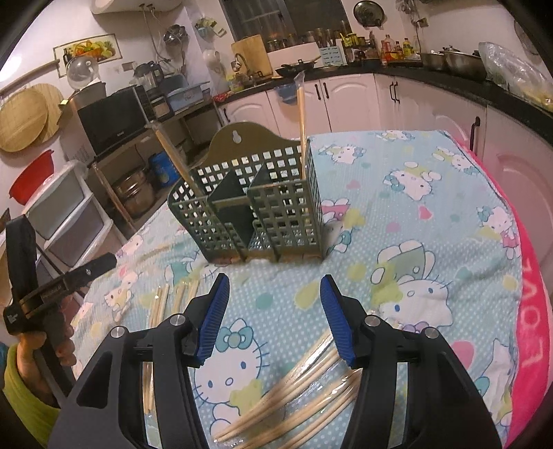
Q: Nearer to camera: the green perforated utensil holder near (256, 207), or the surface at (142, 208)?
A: the green perforated utensil holder near (256, 207)
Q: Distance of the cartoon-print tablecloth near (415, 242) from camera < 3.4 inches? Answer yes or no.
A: no
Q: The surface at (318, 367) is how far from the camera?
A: 6.1 inches
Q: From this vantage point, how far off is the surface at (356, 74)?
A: 44.9 inches
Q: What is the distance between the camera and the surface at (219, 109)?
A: 59.5 inches
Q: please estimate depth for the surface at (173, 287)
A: 11.1 inches
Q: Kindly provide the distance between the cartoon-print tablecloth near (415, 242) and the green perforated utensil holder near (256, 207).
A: 7.4 inches
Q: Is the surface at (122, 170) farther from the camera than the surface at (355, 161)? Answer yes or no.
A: yes
